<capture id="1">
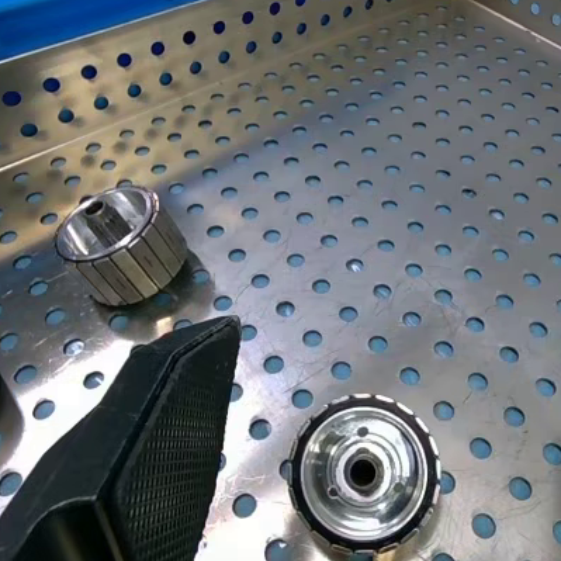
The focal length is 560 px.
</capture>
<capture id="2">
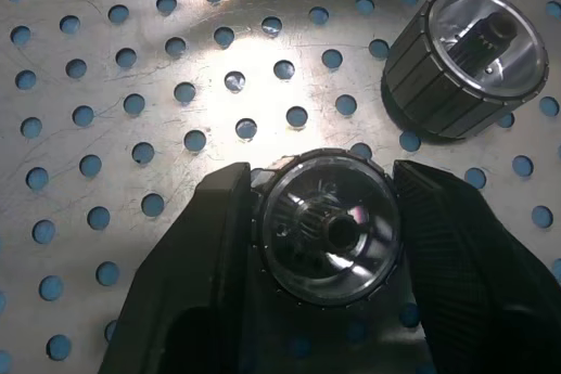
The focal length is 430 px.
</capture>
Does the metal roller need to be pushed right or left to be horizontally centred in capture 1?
right
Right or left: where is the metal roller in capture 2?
right
